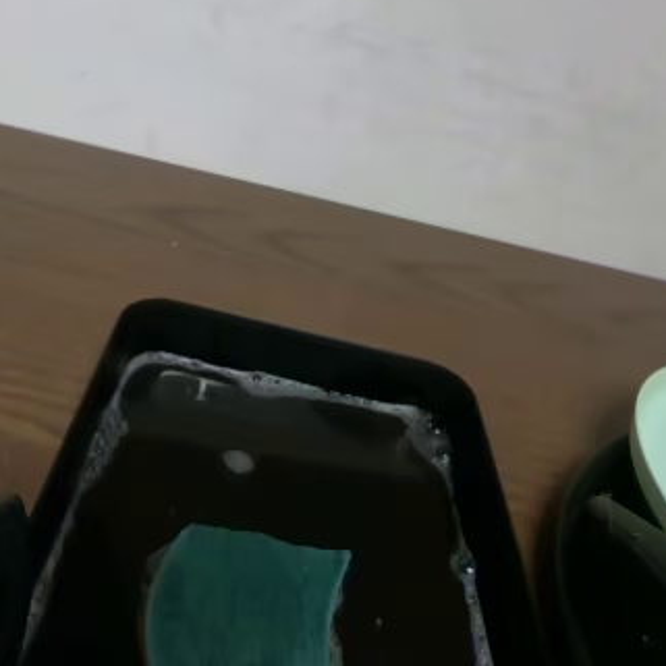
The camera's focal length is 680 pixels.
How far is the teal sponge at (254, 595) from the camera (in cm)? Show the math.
Real size ≈ 7.4 cm
Edges: (148, 595), (337, 595)
Apparent size = 337 - 148 = 189 px
Depth = focal length · real size / apparent size = 680 · 7.4 / 189 = 26.6 cm
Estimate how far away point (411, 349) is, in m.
0.44
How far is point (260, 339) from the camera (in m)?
0.34
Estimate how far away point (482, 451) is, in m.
0.32
